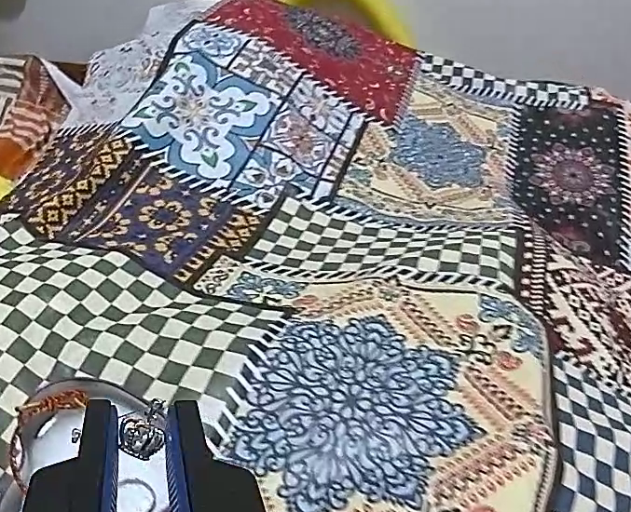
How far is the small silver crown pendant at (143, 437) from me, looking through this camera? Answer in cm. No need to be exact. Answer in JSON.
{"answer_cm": 26}
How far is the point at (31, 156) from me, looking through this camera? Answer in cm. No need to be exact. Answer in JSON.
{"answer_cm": 83}
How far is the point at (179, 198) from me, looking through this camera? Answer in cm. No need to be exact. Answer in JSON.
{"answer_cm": 48}
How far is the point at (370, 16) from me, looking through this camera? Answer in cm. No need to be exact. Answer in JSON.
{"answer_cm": 131}
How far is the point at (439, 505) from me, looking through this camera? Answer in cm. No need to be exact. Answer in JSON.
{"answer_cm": 25}
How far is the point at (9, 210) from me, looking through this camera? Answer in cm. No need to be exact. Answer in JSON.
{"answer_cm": 46}
